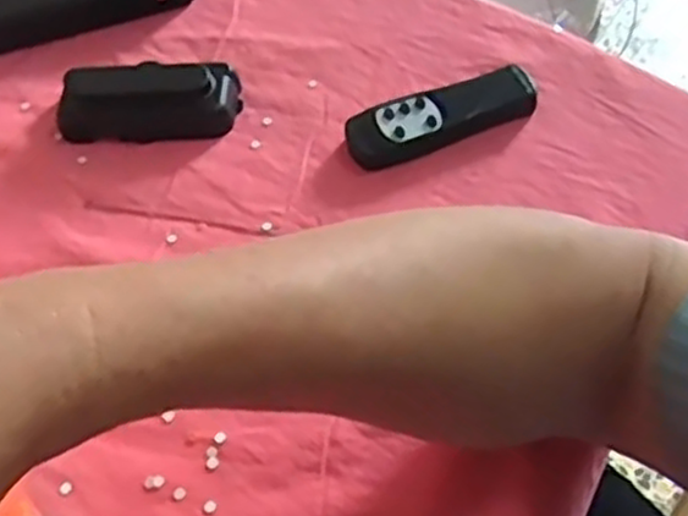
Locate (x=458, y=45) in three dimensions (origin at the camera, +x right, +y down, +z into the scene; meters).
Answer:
(0.075, -0.138, 0.570)

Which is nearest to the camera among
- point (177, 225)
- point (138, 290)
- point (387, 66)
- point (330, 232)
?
point (138, 290)

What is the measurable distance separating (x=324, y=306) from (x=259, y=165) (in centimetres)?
25.7

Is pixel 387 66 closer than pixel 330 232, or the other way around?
pixel 330 232

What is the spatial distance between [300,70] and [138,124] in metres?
0.106

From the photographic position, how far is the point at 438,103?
520 mm

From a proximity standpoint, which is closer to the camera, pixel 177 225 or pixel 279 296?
pixel 279 296

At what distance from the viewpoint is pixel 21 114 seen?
558 mm

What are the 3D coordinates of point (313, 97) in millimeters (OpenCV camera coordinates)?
(-19, -100, 550)

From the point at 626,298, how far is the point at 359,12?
0.330 meters

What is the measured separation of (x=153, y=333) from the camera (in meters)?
0.247

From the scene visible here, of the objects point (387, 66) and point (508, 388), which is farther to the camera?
point (387, 66)

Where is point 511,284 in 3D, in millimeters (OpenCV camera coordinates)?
(60, 9, 321)

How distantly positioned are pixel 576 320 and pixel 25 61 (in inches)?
16.68

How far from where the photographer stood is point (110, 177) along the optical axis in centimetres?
52.5

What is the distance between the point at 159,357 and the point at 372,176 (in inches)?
10.99

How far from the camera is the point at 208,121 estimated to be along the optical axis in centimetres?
54.1

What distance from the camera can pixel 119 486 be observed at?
0.422 metres

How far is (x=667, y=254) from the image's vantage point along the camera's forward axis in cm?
35.4

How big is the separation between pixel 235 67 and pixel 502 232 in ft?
0.961

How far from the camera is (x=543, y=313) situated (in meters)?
0.324

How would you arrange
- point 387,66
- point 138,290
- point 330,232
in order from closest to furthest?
point 138,290
point 330,232
point 387,66

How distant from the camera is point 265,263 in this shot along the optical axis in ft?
0.915
